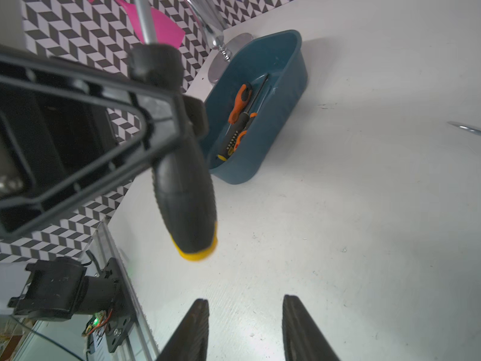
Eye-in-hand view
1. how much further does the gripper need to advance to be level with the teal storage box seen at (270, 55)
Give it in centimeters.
Around 36.0 cm
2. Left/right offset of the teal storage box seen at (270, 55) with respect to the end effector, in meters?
Right 0.064 m
